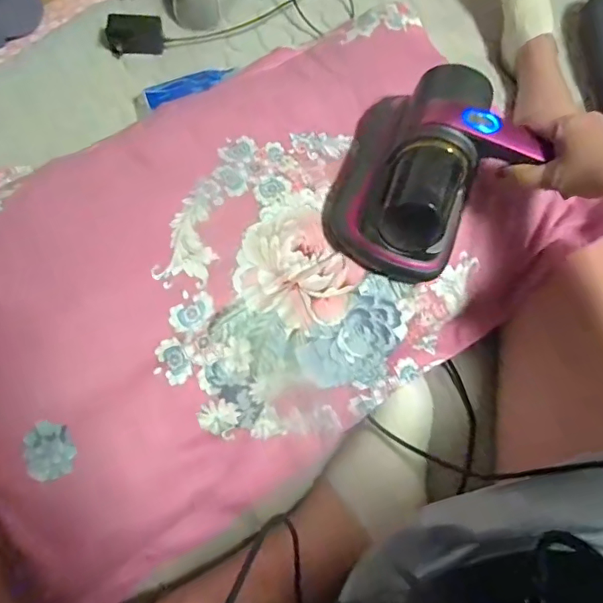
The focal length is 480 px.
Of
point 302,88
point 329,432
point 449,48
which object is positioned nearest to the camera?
point 329,432

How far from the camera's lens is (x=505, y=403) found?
57.2 centimetres

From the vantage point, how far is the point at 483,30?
0.772 meters

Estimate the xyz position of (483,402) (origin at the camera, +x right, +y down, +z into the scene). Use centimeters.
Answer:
(20.5, 11.3, 57.6)

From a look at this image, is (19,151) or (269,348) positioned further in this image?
(19,151)

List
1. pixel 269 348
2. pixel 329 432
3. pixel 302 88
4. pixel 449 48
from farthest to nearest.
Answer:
pixel 449 48 > pixel 302 88 > pixel 329 432 > pixel 269 348

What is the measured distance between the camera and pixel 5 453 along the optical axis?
45.0 cm

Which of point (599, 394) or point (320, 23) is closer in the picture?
point (599, 394)

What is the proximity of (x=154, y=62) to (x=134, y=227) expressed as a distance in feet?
1.052

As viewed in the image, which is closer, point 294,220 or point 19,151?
point 294,220

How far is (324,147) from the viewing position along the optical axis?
0.546 m

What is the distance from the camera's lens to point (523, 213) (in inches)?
21.07

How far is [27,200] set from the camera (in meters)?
0.490

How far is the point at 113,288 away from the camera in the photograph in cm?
49.6

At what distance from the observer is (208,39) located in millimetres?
703

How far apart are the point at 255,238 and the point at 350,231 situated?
0.315ft

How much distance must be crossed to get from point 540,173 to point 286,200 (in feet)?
0.785

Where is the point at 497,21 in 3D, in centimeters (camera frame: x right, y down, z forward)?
(30.1, -43.6, 75.1)

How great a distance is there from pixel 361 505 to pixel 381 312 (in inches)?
7.69

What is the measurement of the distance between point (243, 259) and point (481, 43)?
578 millimetres

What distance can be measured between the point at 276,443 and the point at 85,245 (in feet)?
0.945

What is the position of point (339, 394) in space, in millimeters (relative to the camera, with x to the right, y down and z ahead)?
(38, 95, 516)

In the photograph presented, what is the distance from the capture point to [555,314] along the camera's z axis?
0.545 metres
